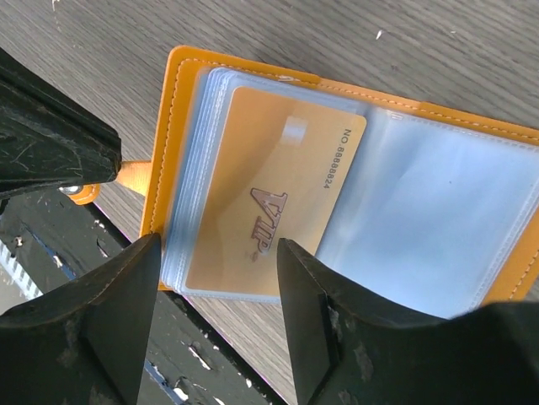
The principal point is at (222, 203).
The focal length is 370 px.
Determine the vector, in centimetres, from the camera's origin to the gold-tan card, with components along x forward, y left, z up.
Answer: (13.3, -2.5, 2.4)
